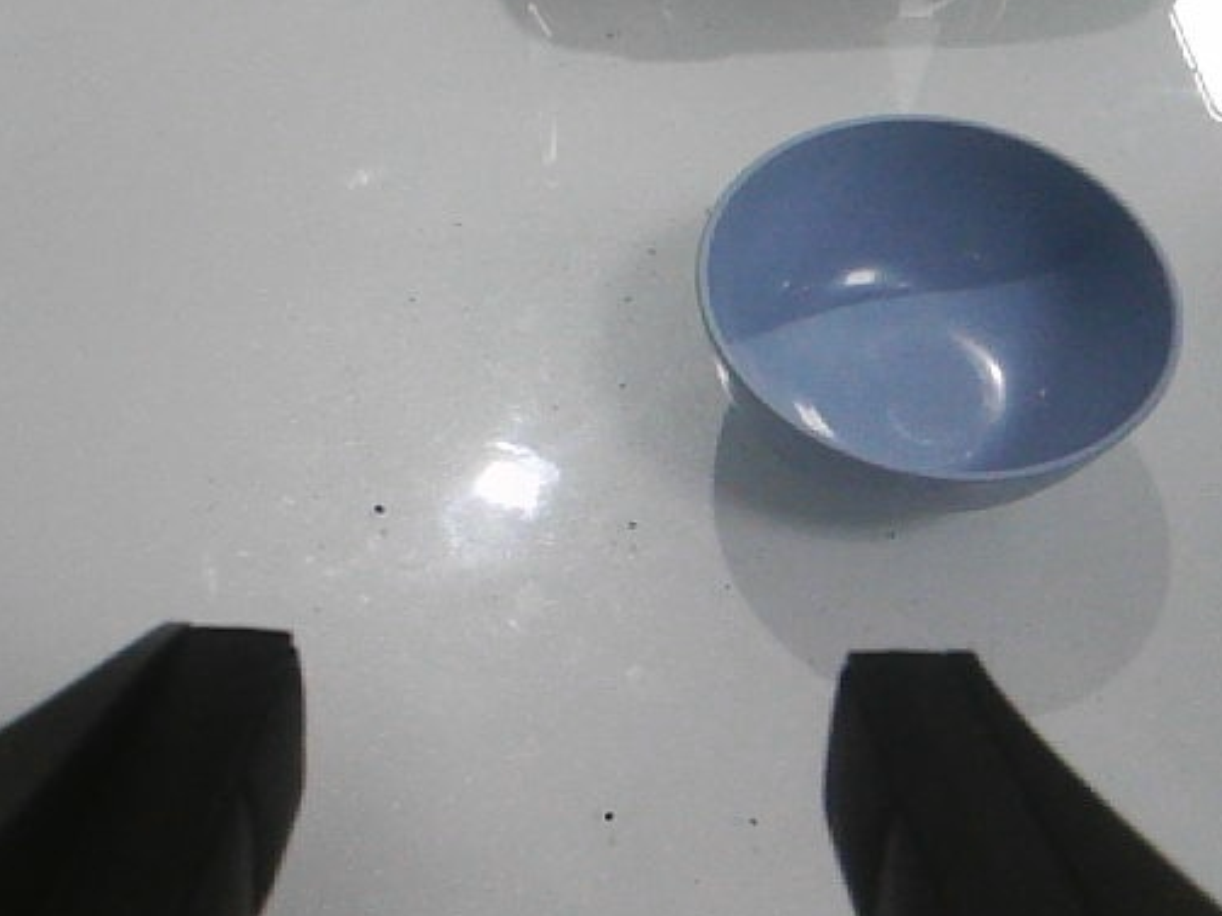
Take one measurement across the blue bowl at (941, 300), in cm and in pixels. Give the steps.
Actual span ≈ 13.1 cm
Opposite edges: (699, 251), (1174, 346)
Span in pixels = √((1174 - 699)² + (346 - 251)²) = 484 px
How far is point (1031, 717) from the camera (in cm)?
32.7
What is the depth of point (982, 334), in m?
0.389
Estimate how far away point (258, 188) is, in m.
0.434
